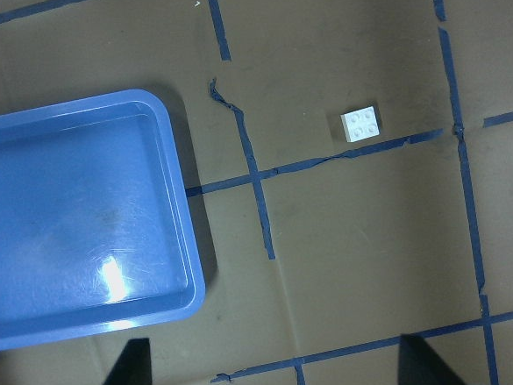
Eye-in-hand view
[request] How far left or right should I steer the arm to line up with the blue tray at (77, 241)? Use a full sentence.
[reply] The horizontal offset in the image from the tool tip to the blue tray is 8.4in left.
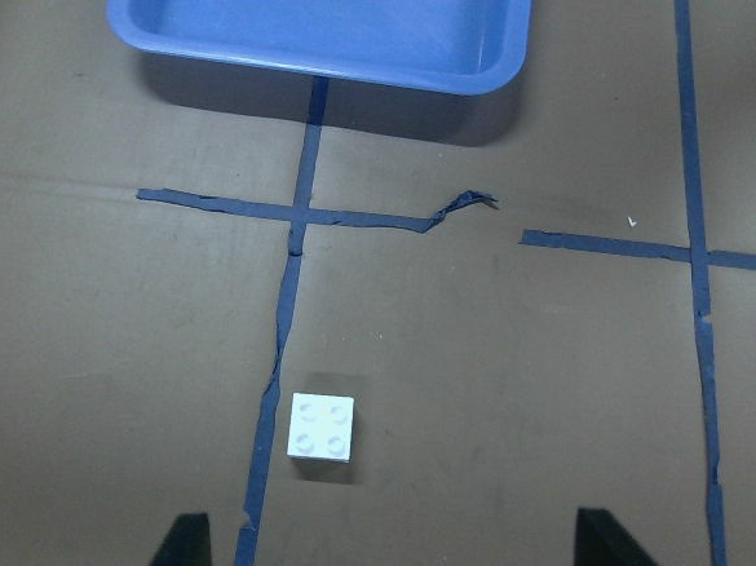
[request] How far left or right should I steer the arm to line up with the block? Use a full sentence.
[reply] The horizontal offset in the image from the tool tip to the block is 1.0in left.
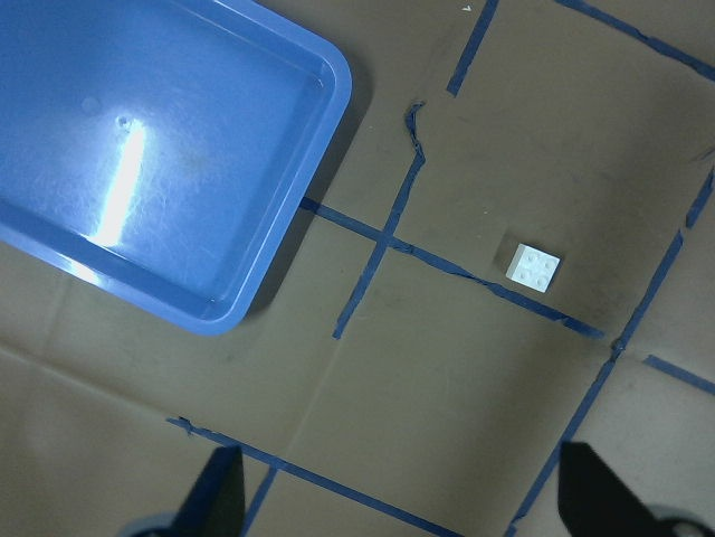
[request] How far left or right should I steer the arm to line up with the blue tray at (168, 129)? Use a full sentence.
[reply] The horizontal offset in the image from the tool tip to the blue tray is 7.0in left.
